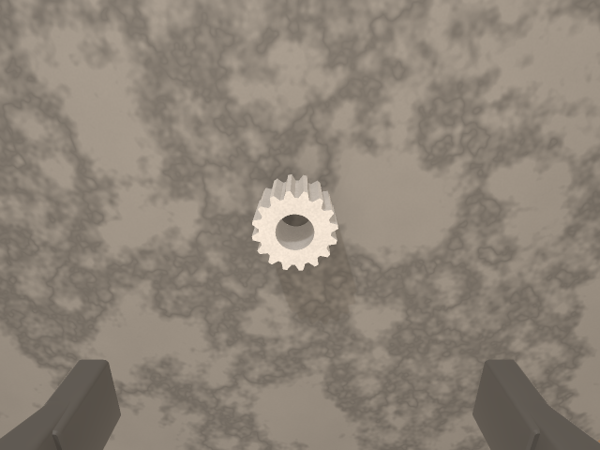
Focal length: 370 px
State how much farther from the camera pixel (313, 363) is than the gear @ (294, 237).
~3.7cm.

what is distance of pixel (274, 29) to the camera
~12.2cm.

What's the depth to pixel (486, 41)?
~12.4cm.

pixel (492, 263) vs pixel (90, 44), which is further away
Pixel (492, 263).

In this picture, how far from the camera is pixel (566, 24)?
~12.2cm.

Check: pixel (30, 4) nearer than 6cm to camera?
No.

